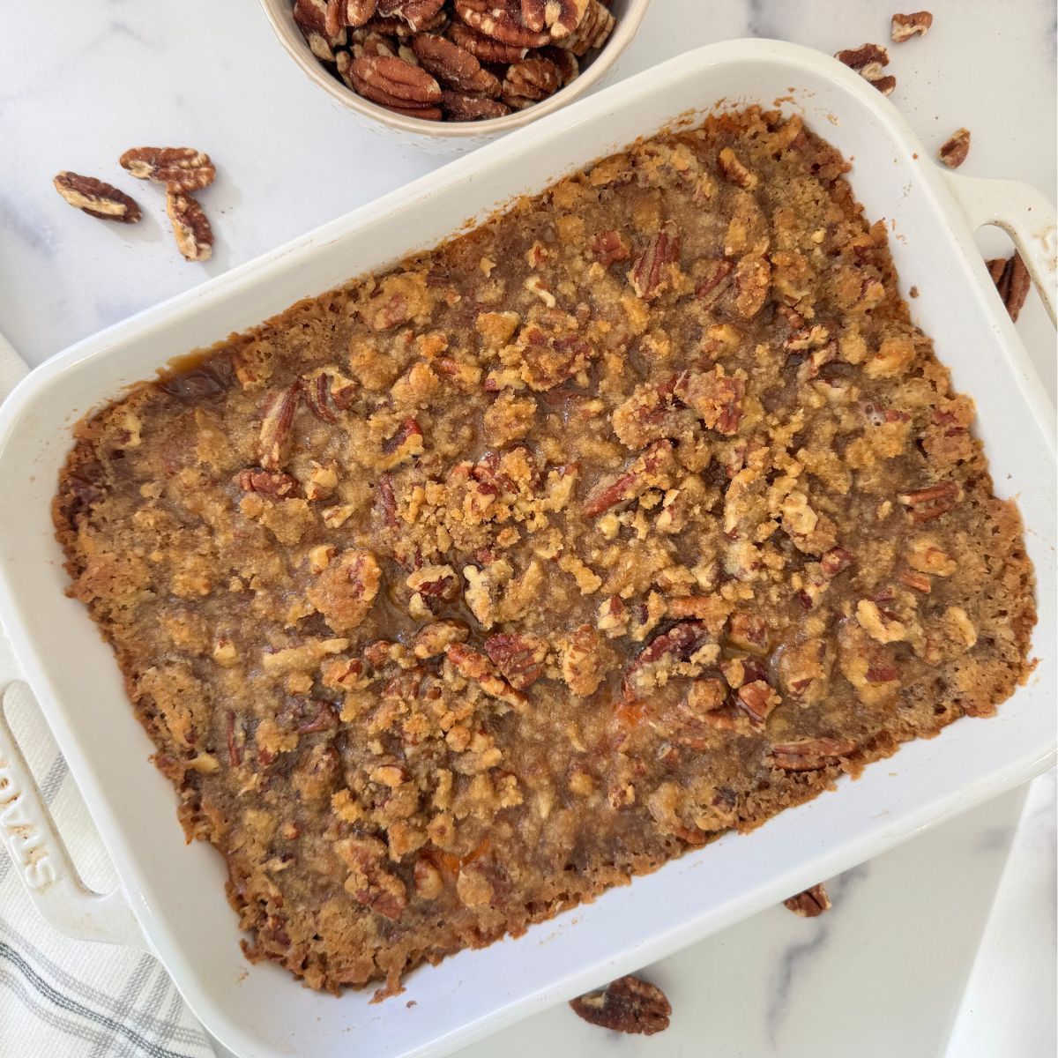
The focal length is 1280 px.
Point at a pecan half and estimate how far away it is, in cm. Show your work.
Location: (625, 1006)
Endpoints: (569, 1003), (671, 1009)
Span in pixels = sqrt((671 - 569)^2 + (1009 - 1003)^2) = 102 px
Real span: about 3.5 cm
Distance = focal length * real span / span in pixels = 1280 * 3.5 / 102 = 43.9 cm
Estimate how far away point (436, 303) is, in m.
0.398
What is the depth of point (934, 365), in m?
0.400
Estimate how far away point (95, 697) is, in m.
0.395
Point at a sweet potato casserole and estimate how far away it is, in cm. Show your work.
Location: (550, 554)
Endpoints: (150, 731), (942, 368)
Span in pixels = sqrt((942 - 150)^2 + (731 - 368)^2) = 871 px
Real span: about 27.5 cm
Distance = focal length * real span / span in pixels = 1280 * 27.5 / 871 = 40.4 cm
